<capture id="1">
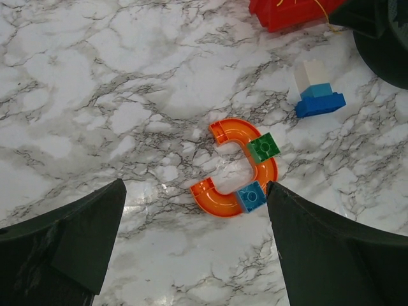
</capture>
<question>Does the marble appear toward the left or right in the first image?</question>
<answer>left</answer>
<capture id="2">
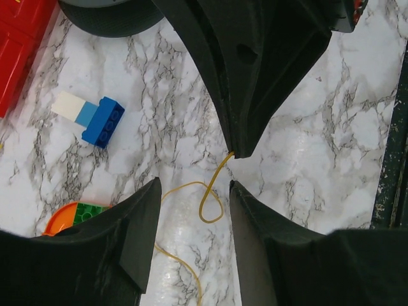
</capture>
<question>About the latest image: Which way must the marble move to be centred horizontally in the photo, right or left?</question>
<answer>left</answer>
